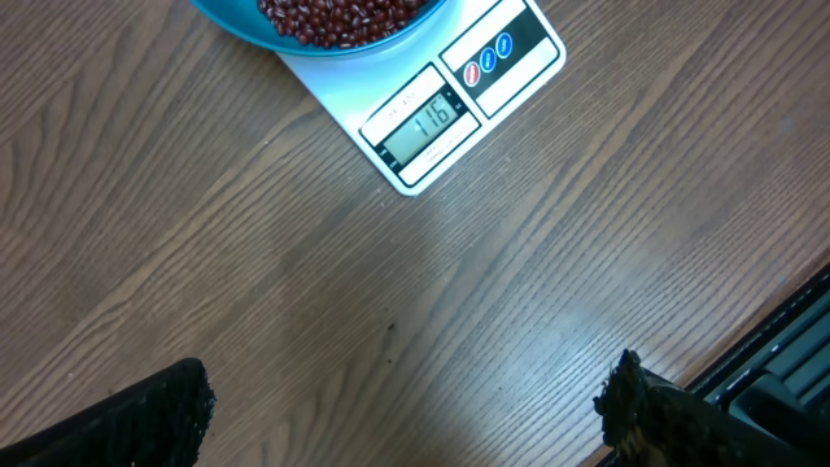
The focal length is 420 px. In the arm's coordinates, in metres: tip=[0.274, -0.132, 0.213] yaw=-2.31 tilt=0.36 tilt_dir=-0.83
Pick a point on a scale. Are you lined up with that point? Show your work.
Scale: at (422, 92)
Where the gripper would land: (405, 250)
Offset right in the image ≈ 0.010 m
Offset up in the image ≈ 0.111 m
Image right, in the arm's axes = (cos(yaw), sin(yaw)) = (cos(-2.31), sin(-2.31)) = (-0.674, -0.739)
Image up, in the arm's axes = (-sin(yaw), cos(yaw)) = (0.739, -0.674)
Move = offset right × image right + offset up × image up = 0.010 × (-0.674, -0.739) + 0.111 × (0.739, -0.674) = (0.075, -0.082) m
Goal = tip + move = (0.274, -0.132) + (0.075, -0.082) = (0.349, -0.214) m
Distance to move = √(0.075² + (-0.082)²) = 0.111 m
Lined up (within 0.02 m)? 0.111 ≥ 0.02, so no
